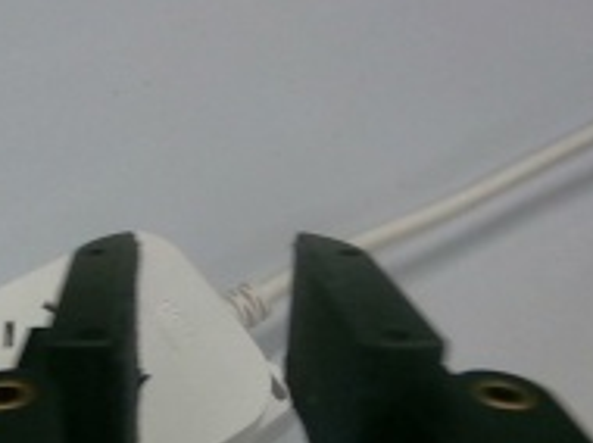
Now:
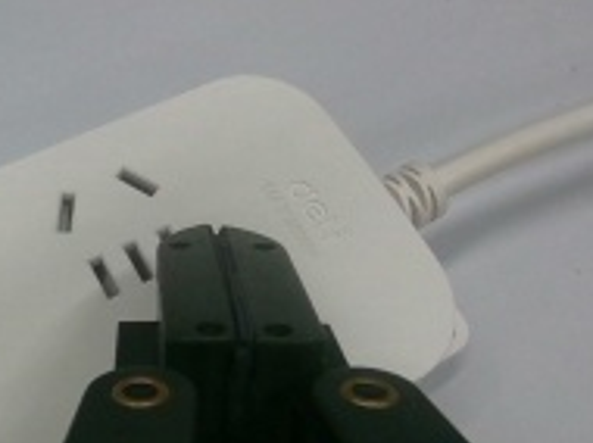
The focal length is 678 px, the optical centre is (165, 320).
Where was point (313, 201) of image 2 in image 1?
[175, 315]
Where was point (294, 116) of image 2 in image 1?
[161, 258]
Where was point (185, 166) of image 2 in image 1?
hidden
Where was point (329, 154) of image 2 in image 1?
[184, 282]
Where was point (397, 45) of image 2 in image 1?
[243, 191]
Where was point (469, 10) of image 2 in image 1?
[293, 163]
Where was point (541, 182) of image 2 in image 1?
hidden
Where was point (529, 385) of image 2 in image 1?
hidden
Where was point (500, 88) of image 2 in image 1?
[317, 218]
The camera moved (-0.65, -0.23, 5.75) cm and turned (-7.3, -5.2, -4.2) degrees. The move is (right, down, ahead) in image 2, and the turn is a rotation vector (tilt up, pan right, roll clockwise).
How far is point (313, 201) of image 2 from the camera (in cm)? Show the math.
Same point in image 1: (175, 315)
Lens distortion: small
Corrected for the turn = (175, 315) rotated by (7.3, 5.2, 4.2) degrees = (241, 231)
Disparity in x = 241 − 313 = -72 px
Pixels from centre = 241 − 165 = 76 px
Depth = (focal length × move right − pixels from centre × move ahead) ÷ disparity = (678 × (-0.65) − 76 × 5.75) ÷ (-72) = (-440.7 − 437) ÷ (-72) = -877.7 ÷ (-72) = 12.2 cm
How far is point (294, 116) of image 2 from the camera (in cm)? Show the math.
Same point in image 1: (161, 258)
Lens distortion: small
Corrected for the turn = (161, 258) rotated by (7.3, 5.2, 4.2) degrees = (231, 171)
Disparity in x = 231 − 294 = -63 px
Pixels from centre = 231 − 165 = 66 px
Depth = (focal length × move right − pixels from centre × move ahead) ÷ disparity = (678 × (-0.65) − 66 × 5.75) ÷ (-63) = (-440.7 − 379.5) ÷ (-63) = -820.2 ÷ (-63) = 13.0 cm
